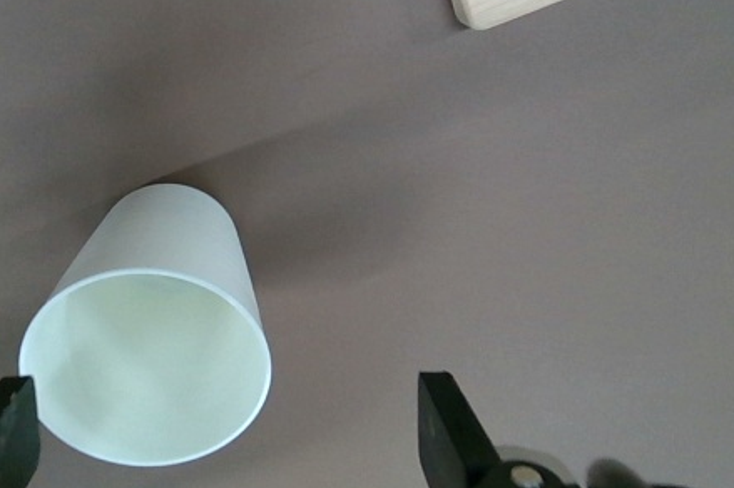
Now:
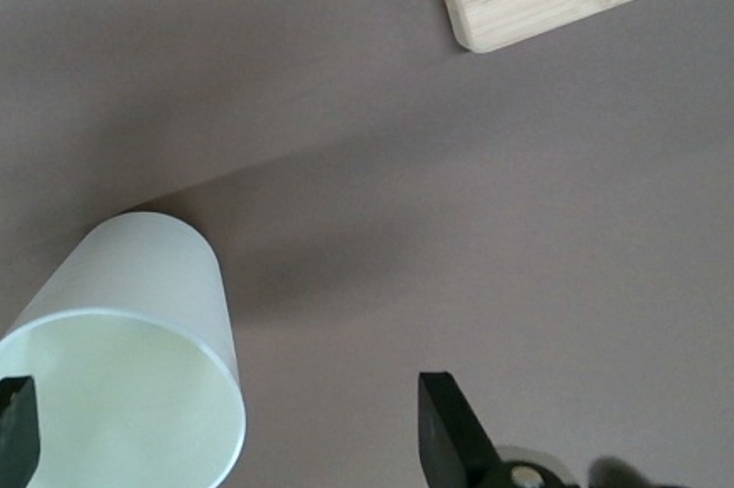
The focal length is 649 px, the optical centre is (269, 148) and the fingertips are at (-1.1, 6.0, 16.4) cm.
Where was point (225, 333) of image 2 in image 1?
[248, 292]
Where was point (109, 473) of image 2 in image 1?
[147, 420]
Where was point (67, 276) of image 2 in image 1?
[98, 245]
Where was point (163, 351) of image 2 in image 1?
[187, 312]
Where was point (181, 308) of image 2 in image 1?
[211, 268]
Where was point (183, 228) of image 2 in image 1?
[203, 198]
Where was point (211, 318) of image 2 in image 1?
[234, 278]
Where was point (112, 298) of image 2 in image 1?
[143, 262]
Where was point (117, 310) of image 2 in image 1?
[148, 270]
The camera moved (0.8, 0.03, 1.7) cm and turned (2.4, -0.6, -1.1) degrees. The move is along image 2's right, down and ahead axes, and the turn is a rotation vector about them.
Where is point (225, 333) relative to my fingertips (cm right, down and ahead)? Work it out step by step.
Match in image 1: (248, 292)
Lens distortion: small
Corrected for the turn = (248, 292) rotated by (-2.4, 0.6, 1.1) degrees = (252, 320)
Disparity in x = 252 - 225 = 27 px
Pixels from centre = 252 - 269 = -17 px
Depth = (focal length * move right - pixels from centre * move ahead) / disparity = (649 * 0.8 - (-17) * 1.7) / 27 = (519.2 - (-28.9)) / 27 = 548.1 / 27 = 20.3 cm
Right of the camera = (x - centre x) * depth / focal length = (225 - 269) * 20.3 / 649 = -1.4 cm
Down from the camera = (y - centre y) * depth / focal length = (333 - 148) * 20.3 / 649 = 5.8 cm
Offset = (right, down, depth) - fingertips = (-1.4, 5.8, 20.3) - (-1.1, 6.0, 16.4) = (-0.3, -0.2, 3.9) cm
Would closing now pinch that exact spot? no
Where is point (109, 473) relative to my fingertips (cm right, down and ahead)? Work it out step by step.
Match in image 1: (147, 420)
Lens distortion: small
Corrected for the turn = (147, 420) rotated by (-2.4, 0.6, 1.1) degrees = (146, 450)
Disparity in x = 146 - 109 = 37 px
Pixels from centre = 146 - 269 = -123 px
Depth = (focal length * move right - pixels from centre * move ahead) / disparity = (649 * 0.8 - (-123) * 1.7) / 37 = (519.2 - (-209.1)) / 37 = 728.3 / 37 = 19.7 cm
Right of the camera = (x - centre x) * depth / focal length = (109 - 269) * 19.7 / 649 = -4.9 cm
Down from the camera = (y - centre y) * depth / focal length = (473 - 148) * 19.7 / 649 = 9.9 cm
Offset = (right, down, depth) - fingertips = (-4.9, 9.9, 19.7) - (-1.1, 6.0, 16.4) = (-3.8, 3.9, 3.3) cm
Would closing now pinch that exact spot? no
